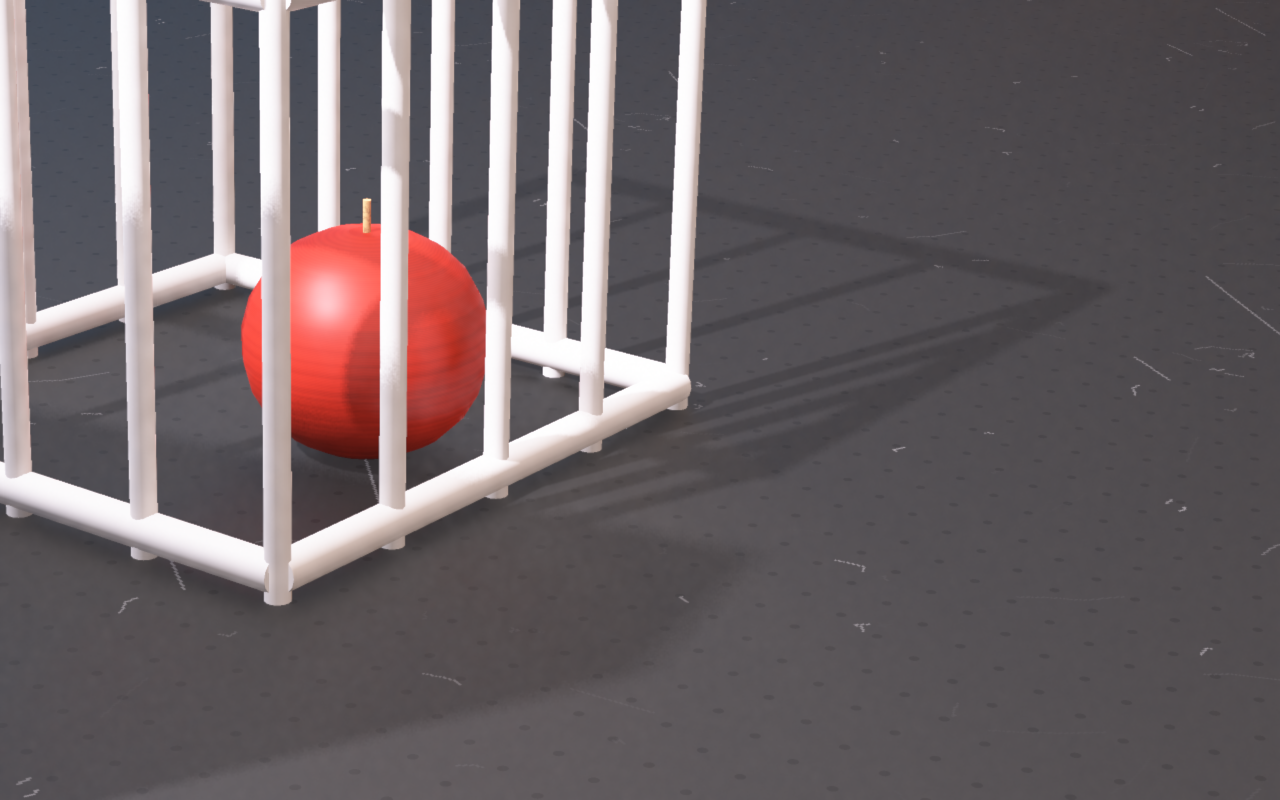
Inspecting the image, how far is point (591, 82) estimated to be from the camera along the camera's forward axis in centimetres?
84.6

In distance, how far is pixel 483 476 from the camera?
833 millimetres

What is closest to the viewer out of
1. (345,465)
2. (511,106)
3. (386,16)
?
(386,16)

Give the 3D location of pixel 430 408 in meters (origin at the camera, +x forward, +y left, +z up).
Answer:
(0.846, 0.064, -0.003)

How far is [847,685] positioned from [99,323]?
1.164 feet

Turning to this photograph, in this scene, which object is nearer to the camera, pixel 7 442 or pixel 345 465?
pixel 7 442

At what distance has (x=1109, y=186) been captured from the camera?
1210mm

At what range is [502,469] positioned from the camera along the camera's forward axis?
0.84 m

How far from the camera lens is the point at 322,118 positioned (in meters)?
0.98

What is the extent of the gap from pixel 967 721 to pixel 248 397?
0.31 m

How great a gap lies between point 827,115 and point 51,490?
58.8 cm

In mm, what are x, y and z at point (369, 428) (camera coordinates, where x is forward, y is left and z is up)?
(842, 82, -9)

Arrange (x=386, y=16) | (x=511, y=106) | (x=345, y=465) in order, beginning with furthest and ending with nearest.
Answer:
1. (x=345, y=465)
2. (x=511, y=106)
3. (x=386, y=16)

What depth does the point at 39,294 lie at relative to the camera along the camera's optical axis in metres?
1.01

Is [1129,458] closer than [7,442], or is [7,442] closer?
[7,442]

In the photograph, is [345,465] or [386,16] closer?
[386,16]

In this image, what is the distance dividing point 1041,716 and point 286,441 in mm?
213

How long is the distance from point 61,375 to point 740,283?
26.6 cm

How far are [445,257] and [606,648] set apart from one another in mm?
164

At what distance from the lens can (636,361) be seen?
3.050 ft

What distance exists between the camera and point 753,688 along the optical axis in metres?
0.73

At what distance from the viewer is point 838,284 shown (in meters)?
1.06

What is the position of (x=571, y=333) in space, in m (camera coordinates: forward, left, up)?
(0.995, 0.024, 0.024)
